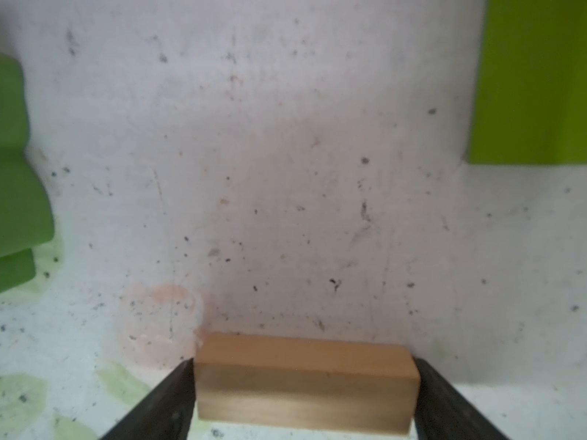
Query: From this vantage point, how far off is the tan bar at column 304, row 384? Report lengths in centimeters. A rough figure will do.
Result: 8 centimeters
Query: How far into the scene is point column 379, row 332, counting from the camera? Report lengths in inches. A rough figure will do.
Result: 4 inches
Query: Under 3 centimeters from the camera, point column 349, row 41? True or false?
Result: false
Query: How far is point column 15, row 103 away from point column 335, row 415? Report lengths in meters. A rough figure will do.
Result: 0.14 meters
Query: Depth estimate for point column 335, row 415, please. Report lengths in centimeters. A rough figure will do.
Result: 8 centimeters
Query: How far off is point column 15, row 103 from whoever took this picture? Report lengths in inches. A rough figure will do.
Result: 3 inches
